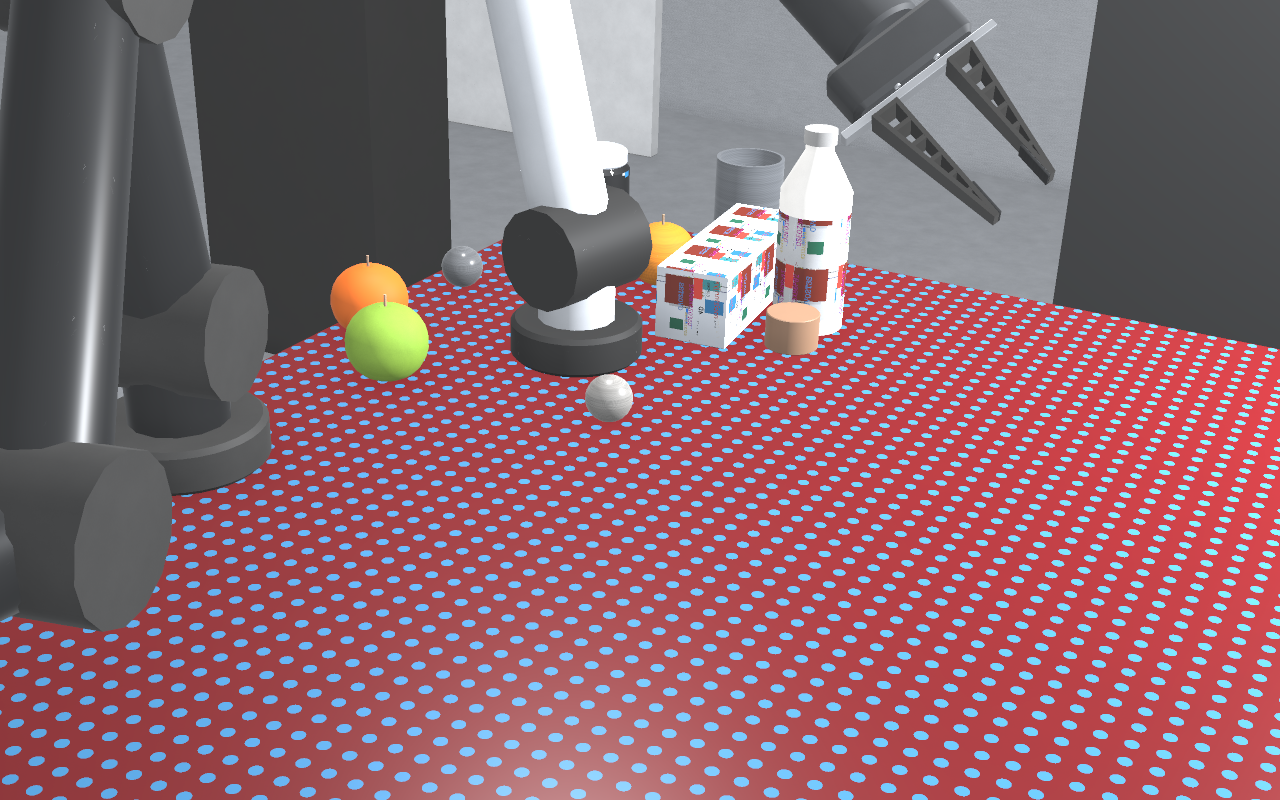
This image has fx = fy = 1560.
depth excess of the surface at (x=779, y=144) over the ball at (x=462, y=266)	2.95 m.
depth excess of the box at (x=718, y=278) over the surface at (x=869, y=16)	0.31 m.
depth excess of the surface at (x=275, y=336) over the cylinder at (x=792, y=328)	1.59 m.
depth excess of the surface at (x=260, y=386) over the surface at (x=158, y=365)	0.21 m.
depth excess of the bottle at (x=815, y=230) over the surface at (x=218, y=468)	0.26 m.
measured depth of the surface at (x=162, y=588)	1.01 m.
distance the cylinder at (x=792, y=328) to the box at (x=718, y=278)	0.08 m.
